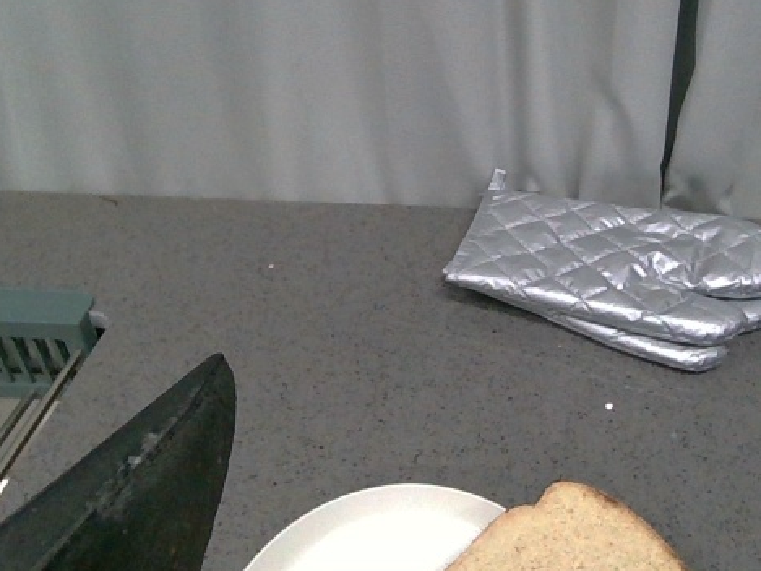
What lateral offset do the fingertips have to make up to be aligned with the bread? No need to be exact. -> right: 5 cm
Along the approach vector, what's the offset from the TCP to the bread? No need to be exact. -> 11 cm
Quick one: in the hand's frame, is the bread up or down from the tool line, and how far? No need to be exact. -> down: 22 cm
